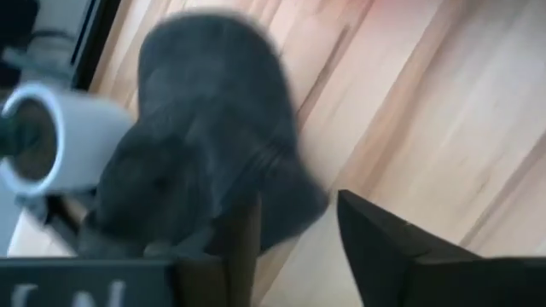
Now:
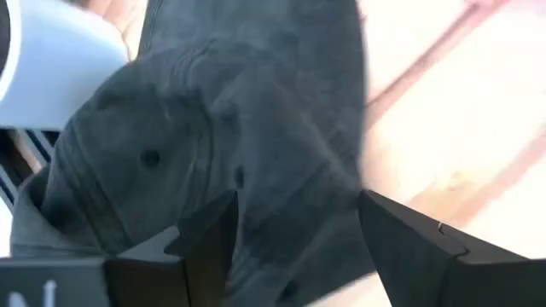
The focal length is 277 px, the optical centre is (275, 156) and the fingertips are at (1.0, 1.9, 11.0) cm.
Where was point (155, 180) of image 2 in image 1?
[166, 198]
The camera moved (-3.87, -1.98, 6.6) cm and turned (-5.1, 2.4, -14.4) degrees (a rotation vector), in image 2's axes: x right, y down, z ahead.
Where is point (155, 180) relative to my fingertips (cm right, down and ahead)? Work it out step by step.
In image 1: (166, 198)
Lens distortion: small
Without the rotation = (166, 198) rotated by (5.1, -2.4, 14.4) degrees = (149, 144)
Shift in y = 144 - 180 = -36 px
Pixels from centre = 144 - 156 = -12 px
Depth = (focal length · move down - pixels from centre · move ahead) / shift = (277 · (-1.98) - (-12) · 6.6) / (-36) = (-548.46 - (-79.2)) / (-36) = -469.26 / (-36) = 13.0 cm
Right of the camera = (x - centre x) · depth / focal length = (155 - 275) · 13.0 / 277 = -5.6 cm
Down from the camera = (y - centre y) · depth / focal length = (180 - 156) · 13.0 / 277 = 1.1 cm
Offset = (right, down, depth) - fingertips = (-5.6, 1.1, 13.0) - (1.0, 1.9, 11.0) = (-6.6, -0.8, 2.0) cm
Between the fingers? no
